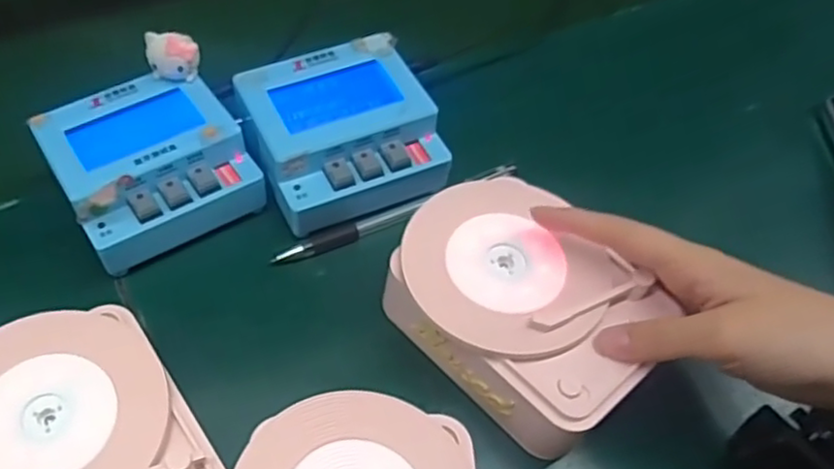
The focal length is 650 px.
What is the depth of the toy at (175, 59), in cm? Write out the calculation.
Edges: (145, 56), (200, 56)
Actual size: about 3.2 cm
Size in pixels = 200 - 145 = 55 px
Distance from the camera = focal length * actual size / size in pixels = 650 * 3.2 / 55 = 37.8 cm
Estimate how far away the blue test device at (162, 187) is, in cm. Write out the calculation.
Edges: (68, 200), (236, 121)
Actual size: about 10.8 cm
Size in pixels = sqrt((236 - 68)^2 + (200 - 121)^2) = 186 px
Distance from the camera = focal length * actual size / size in pixels = 650 * 10.8 / 186 = 37.7 cm
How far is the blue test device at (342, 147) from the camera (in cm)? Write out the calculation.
Edges: (253, 156), (431, 97)
Actual size: about 11.3 cm
Size in pixels = sqrt((431 - 253)^2 + (156 - 97)^2) = 188 px
Distance from the camera = focal length * actual size / size in pixels = 650 * 11.3 / 188 = 39.1 cm
